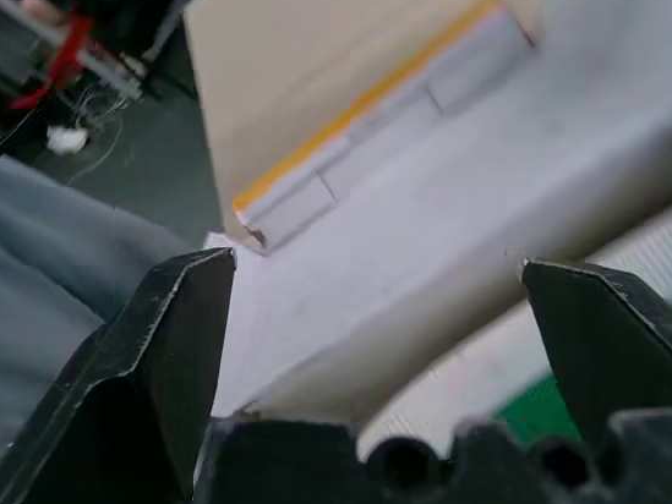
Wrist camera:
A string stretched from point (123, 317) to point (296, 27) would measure 34.4 centimeters.
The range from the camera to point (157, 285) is 7.2 centimeters.
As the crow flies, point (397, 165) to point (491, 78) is 5.5 centimeters.
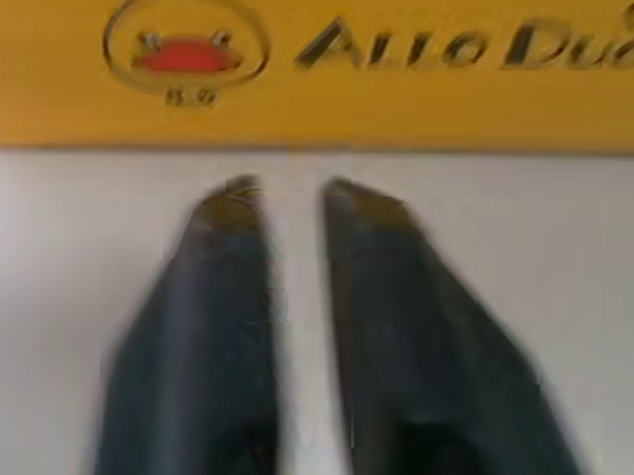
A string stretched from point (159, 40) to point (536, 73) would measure 7.0 centimeters.
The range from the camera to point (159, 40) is 13.5 centimeters.
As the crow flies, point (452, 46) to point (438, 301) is 7.7 centimeters.
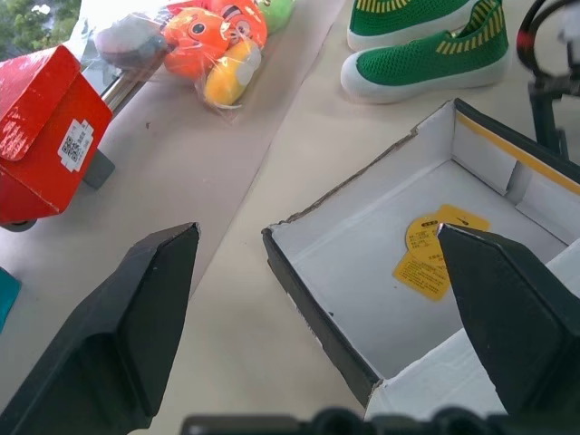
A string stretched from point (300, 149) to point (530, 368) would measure 30.6 centimeters.
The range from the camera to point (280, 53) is 44.8 centimeters.
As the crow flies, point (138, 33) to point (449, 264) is 40.5 centimeters.
